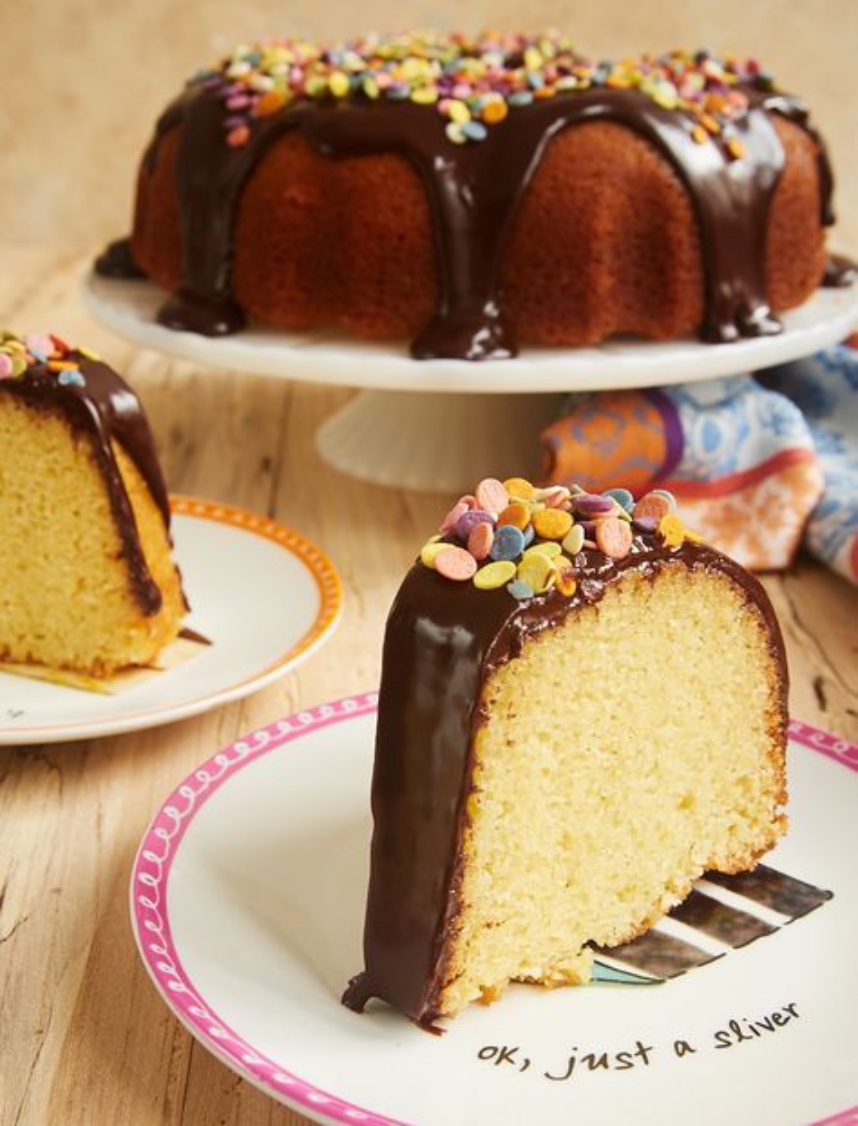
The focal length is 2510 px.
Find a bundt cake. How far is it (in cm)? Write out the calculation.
Position in the image: (482, 196)
Edge pixels: (140, 190), (829, 196)
Size in pixels = √((829 - 140)² + (196 - 190)²) = 689 px
Actual size ≈ 25.0 cm
Distance from the camera = focal length × actual size / size in pixels = 2510 × 25.0 / 689 = 91.1 cm
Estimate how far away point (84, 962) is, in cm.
66.7
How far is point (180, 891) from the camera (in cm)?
64.8
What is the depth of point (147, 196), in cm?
99.1
